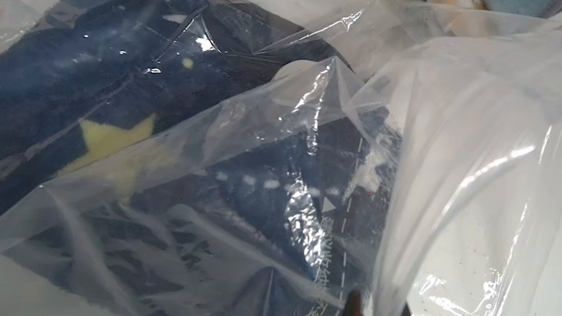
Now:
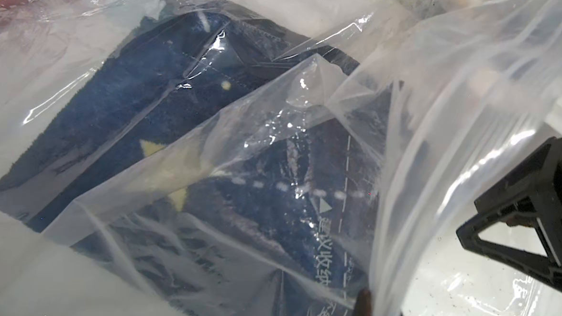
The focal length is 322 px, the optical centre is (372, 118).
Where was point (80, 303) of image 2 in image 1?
out of view
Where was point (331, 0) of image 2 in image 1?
out of view
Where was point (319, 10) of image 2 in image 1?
out of view
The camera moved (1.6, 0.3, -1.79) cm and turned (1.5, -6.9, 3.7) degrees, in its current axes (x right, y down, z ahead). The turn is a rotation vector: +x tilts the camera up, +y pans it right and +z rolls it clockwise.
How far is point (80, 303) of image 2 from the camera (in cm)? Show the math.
Match in image 1: out of view, so can't triangulate
Depth ≈ 25.8 cm
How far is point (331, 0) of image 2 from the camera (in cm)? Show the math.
Match in image 1: out of view, so can't triangulate
Depth ≈ 42.8 cm
